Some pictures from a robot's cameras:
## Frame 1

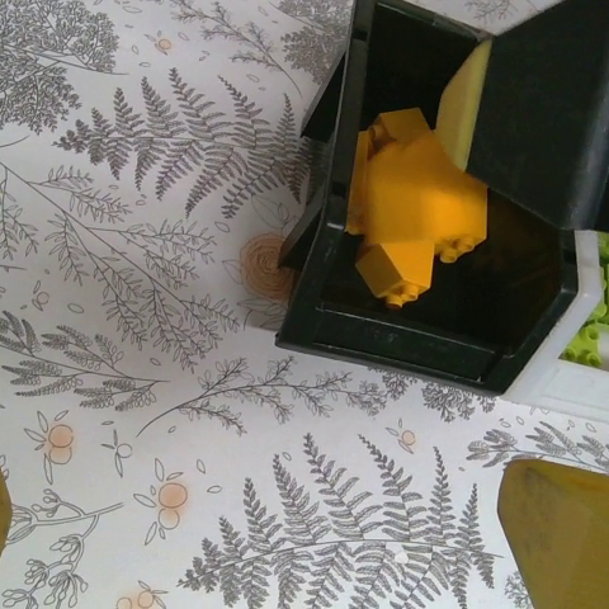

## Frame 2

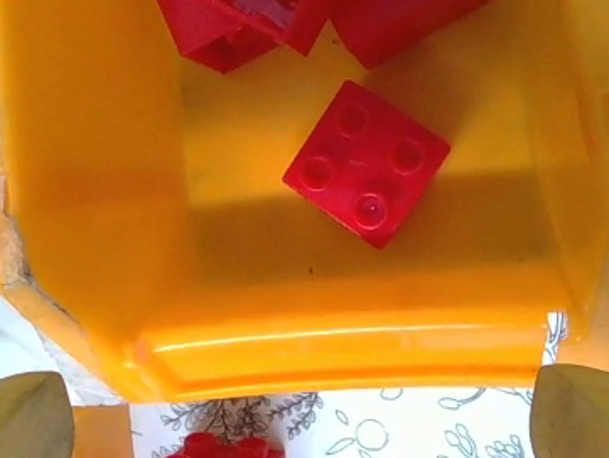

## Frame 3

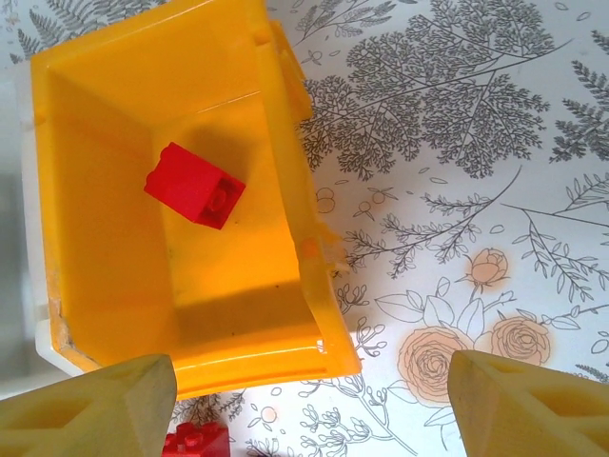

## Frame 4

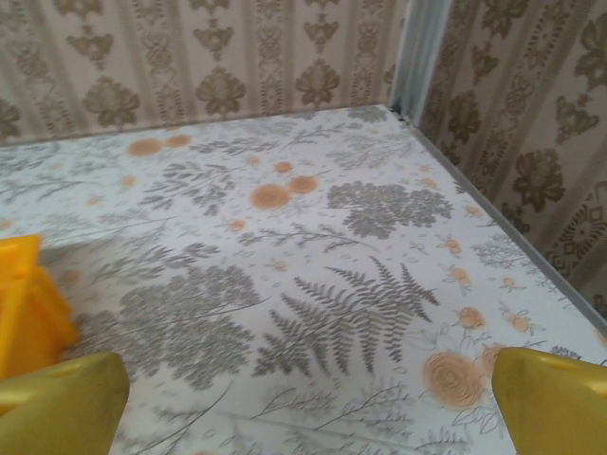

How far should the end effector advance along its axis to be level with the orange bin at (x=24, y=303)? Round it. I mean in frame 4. Roughly 10 cm
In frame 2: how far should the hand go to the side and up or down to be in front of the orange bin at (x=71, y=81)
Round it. Left: 5 cm, up: 2 cm
